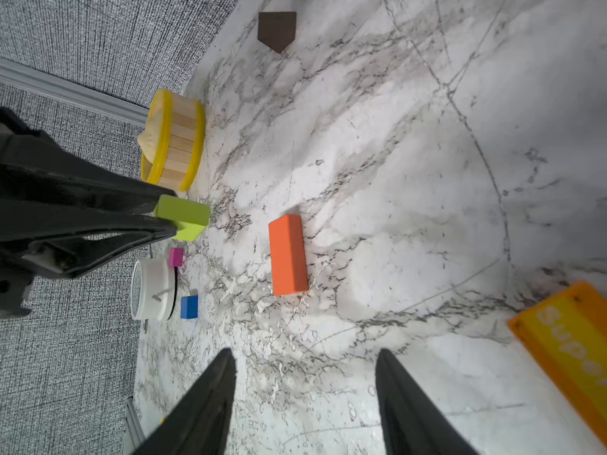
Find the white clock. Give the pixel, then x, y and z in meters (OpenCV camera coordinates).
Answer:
(153, 289), at (-0.258, 0.100, 0.445)

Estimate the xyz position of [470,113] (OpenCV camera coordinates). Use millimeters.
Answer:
(84, -54, 126)

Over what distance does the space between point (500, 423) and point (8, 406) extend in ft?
2.97

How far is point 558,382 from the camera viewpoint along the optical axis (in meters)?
0.09

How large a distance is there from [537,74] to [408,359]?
0.462ft

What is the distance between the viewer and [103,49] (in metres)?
0.54

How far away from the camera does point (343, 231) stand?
0.18 m

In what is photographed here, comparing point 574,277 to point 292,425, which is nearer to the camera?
point 574,277

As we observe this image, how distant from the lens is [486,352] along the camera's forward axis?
0.377ft

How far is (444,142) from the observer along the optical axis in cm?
13.4

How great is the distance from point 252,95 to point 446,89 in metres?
0.24

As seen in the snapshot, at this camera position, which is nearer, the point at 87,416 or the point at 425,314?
the point at 425,314

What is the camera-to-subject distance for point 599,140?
0.09 meters

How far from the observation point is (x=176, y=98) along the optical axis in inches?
16.51

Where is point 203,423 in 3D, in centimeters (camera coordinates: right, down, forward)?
(-2.6, 4.8, 6.9)

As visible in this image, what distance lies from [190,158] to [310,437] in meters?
0.40

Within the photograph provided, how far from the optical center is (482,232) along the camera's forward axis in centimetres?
11.9

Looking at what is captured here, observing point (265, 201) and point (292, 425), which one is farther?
point (265, 201)
